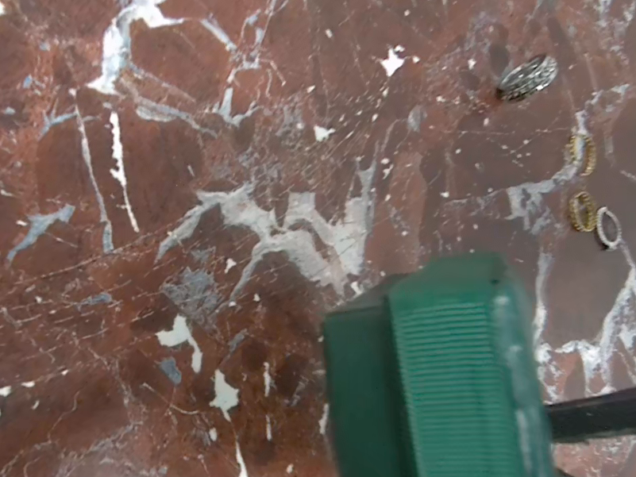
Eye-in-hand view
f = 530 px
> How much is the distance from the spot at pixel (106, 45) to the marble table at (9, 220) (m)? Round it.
My estimate is 0.06 metres.
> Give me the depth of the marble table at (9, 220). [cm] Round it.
12 centimetres.
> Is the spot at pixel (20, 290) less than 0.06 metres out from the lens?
No.
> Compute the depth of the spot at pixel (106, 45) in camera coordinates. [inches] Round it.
Somewhere near 6 inches.
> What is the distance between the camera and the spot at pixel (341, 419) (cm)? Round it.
11 centimetres, roughly.
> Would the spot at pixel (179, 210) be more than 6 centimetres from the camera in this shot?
Yes.
